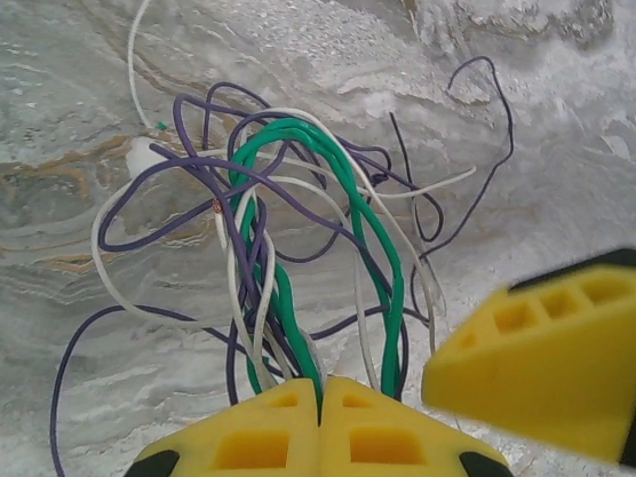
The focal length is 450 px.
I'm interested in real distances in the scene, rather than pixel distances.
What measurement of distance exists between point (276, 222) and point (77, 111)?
96mm

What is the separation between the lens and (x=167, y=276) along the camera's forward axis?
184 mm

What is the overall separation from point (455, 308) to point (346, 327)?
72mm

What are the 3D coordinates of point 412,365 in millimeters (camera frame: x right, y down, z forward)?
(48, 65, 230)

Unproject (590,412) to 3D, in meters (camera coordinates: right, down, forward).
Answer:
(0.071, 0.045, 0.116)

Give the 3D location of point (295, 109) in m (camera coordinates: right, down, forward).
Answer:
(-0.011, -0.065, 0.227)

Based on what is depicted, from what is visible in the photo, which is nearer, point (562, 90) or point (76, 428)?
point (76, 428)

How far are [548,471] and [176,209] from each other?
0.825 feet

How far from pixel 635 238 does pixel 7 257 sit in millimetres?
406

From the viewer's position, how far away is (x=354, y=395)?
8.2 centimetres

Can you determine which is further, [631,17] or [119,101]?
[631,17]

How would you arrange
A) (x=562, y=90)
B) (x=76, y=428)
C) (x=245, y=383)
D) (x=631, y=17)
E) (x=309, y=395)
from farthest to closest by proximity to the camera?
(x=631, y=17) → (x=562, y=90) → (x=245, y=383) → (x=76, y=428) → (x=309, y=395)

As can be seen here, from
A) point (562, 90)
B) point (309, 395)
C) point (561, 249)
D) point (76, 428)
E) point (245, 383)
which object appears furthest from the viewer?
point (562, 90)

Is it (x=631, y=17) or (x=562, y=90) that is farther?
(x=631, y=17)

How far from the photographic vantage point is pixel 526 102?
320mm

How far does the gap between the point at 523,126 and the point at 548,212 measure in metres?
0.06

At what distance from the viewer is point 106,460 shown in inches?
6.35

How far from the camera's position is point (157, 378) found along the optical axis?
0.573ft

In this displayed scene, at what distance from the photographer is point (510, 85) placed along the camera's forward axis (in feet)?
1.04

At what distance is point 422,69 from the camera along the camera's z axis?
10.94 inches

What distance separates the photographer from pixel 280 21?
236mm

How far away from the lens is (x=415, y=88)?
0.27m

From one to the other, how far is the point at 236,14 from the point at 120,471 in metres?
0.21
